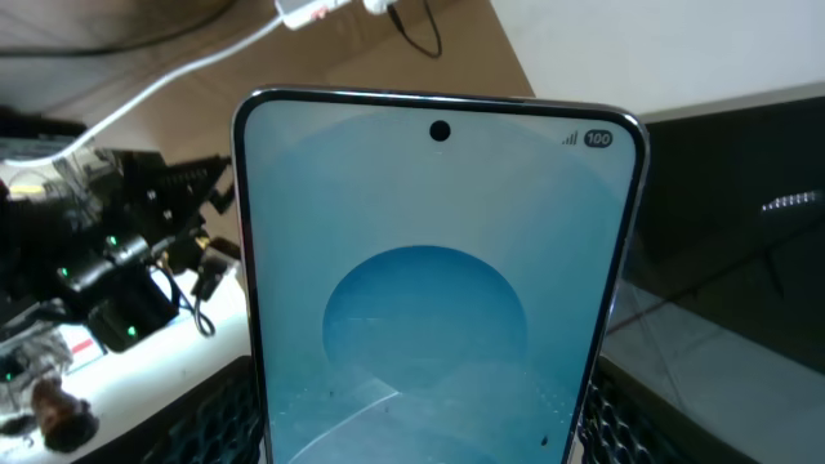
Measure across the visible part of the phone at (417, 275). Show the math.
Actual span ≈ 6.9 cm
Opposite edges: (246, 275), (615, 275)
Apparent span = 615 − 246 = 369 px
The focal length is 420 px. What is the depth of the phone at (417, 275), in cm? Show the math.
Depth = focal length × actual span / apparent span = 420 × 6.9 / 369 = 7.9 cm
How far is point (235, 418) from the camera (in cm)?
8.0
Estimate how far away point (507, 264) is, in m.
0.078
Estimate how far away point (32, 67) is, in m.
0.402
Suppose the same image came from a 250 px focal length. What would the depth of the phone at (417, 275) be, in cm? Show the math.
Depth = focal length × actual span / apparent span = 250 × 6.9 / 369 = 4.7 cm
